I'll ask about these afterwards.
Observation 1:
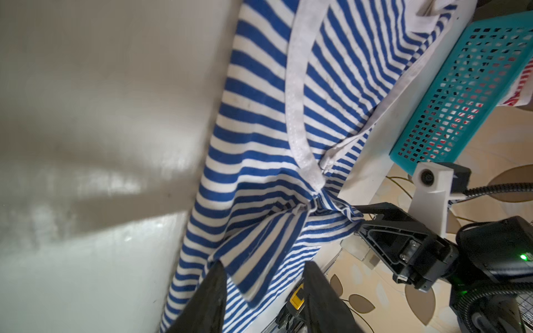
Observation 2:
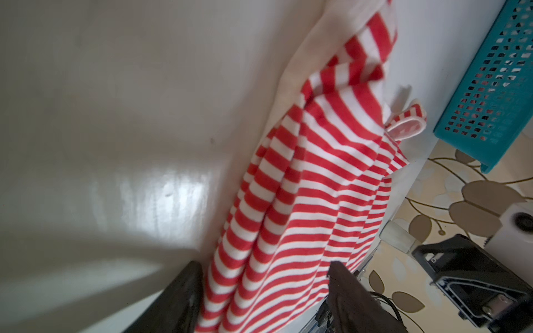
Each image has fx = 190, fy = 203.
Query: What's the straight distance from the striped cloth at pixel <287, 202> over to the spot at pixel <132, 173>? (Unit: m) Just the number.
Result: 0.058
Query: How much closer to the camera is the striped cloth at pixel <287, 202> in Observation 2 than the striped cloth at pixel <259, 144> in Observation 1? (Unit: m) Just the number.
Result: 0.021
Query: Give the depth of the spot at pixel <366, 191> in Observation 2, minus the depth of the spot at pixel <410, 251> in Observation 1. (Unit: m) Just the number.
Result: -0.096
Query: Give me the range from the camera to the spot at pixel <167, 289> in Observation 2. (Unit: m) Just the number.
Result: 0.072
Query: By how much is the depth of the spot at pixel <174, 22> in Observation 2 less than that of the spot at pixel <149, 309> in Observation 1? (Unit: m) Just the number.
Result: 0.070
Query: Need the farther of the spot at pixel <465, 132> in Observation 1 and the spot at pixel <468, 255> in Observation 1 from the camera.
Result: spot at pixel <465, 132> in Observation 1
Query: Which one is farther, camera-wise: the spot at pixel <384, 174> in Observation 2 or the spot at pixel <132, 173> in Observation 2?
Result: spot at pixel <384, 174> in Observation 2
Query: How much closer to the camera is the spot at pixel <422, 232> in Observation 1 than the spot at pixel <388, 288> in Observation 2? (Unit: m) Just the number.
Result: 0.487
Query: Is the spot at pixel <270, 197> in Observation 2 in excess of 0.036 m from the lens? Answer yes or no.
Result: yes
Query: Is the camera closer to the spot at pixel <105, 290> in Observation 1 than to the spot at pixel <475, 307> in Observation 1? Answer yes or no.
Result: yes
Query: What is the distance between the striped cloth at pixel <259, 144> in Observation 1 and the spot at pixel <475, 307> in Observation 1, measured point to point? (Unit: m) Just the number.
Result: 0.381
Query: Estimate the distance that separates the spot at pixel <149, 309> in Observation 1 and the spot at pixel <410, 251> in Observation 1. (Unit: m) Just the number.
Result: 0.297
